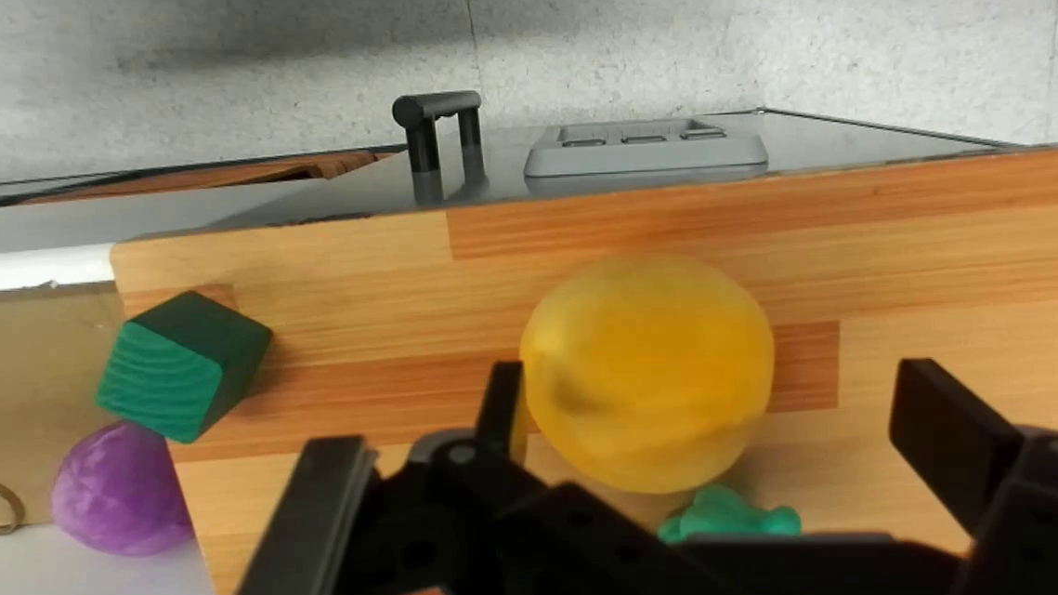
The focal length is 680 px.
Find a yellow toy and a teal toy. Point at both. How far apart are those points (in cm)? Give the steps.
Yellow toy: pixel (647, 340), depth ≈ 18.0 cm
Teal toy: pixel (189, 350), depth ≈ 18.5 cm
Offset across the image ≈ 12.4 cm
Depth offset = 18.5 - 18.0 = 0.5 cm
Straight-line distance = √(offset across the image² + depth offset²) = √(12.4² + 0.5²) = 12.4 cm
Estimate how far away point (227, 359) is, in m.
0.19
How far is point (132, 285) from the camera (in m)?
0.21
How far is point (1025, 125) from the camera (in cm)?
76.7
